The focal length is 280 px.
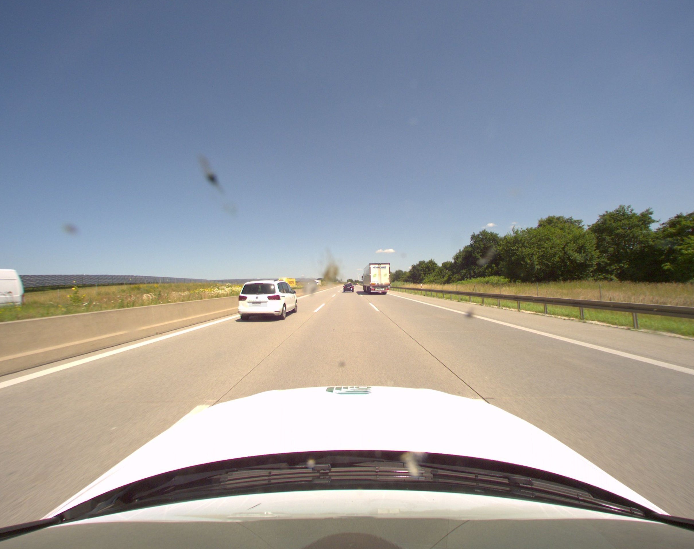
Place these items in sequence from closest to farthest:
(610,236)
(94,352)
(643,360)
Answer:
(643,360) → (94,352) → (610,236)

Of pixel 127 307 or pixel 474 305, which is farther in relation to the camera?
pixel 474 305

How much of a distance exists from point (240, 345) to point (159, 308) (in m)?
4.10

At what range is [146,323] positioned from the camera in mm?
8362

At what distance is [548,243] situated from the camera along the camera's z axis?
3389cm

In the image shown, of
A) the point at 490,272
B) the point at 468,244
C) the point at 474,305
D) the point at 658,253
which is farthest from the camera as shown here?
the point at 468,244

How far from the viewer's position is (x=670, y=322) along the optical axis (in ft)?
28.4

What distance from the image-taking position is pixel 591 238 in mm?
32535

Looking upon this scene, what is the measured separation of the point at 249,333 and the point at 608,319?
42.8 ft

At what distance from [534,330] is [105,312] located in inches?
469

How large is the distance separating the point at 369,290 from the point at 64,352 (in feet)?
108

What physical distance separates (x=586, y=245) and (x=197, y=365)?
134ft

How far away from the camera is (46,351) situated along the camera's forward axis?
5497mm

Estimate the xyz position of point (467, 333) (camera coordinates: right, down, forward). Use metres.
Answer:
(3.50, 1.70, 8.07)

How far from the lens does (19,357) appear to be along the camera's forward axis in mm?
5030

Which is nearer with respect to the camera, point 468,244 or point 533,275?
point 533,275

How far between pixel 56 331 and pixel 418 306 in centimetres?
1572

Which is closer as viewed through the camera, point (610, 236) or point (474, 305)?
point (474, 305)

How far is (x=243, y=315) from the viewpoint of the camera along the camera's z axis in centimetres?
860

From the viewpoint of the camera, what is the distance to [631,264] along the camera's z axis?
32575 millimetres

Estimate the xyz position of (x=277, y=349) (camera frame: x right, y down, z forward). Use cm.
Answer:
(-160, 172, 637)

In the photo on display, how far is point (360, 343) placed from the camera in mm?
6841

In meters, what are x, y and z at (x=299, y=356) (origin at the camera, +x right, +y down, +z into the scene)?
(-0.99, 1.70, 5.80)
